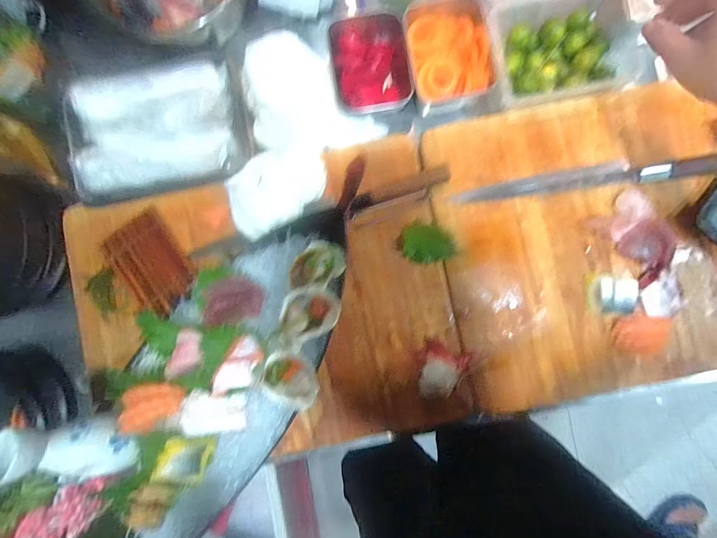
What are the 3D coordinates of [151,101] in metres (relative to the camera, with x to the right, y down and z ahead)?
(-0.269, -0.217, 0.454)

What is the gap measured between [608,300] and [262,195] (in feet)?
1.465

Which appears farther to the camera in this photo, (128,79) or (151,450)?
(128,79)

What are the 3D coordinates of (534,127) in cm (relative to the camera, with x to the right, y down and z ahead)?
(23.0, -18.6, 45.7)

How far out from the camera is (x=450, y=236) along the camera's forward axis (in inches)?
17.85

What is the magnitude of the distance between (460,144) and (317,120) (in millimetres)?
200

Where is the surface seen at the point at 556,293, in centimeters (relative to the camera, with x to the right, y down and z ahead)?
(25.4, 3.1, 44.8)

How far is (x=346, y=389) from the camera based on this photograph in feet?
1.491

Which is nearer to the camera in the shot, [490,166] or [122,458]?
[122,458]

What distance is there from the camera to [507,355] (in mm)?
446

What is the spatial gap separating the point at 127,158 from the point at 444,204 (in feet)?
1.412

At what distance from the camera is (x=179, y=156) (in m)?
0.481

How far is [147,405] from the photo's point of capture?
1.192ft

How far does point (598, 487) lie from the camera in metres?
0.502

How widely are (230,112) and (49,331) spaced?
39.5cm

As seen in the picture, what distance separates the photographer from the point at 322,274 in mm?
378

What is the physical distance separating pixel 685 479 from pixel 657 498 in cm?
11.1

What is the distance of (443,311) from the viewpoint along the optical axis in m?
0.452

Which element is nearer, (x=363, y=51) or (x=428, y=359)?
(x=428, y=359)

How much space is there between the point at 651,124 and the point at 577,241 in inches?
7.07

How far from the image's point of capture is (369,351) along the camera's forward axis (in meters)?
0.455
